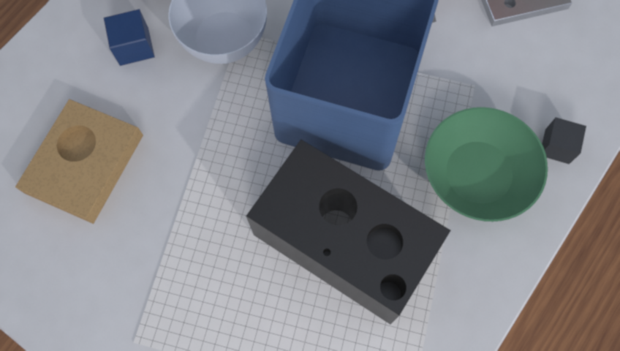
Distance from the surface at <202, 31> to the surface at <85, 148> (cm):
17.3
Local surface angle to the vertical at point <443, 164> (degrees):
52
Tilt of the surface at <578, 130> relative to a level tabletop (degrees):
0
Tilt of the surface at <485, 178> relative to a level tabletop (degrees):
0
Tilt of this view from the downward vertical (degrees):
19
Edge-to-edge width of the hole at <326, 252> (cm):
0.7
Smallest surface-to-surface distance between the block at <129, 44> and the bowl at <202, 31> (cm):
2.9
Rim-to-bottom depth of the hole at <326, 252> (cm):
1.2
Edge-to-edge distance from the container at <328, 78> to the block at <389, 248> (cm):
1.6
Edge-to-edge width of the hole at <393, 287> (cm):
2.1
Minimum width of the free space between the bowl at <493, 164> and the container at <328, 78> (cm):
2.8
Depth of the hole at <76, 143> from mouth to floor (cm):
1.1
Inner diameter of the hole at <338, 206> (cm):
3.3
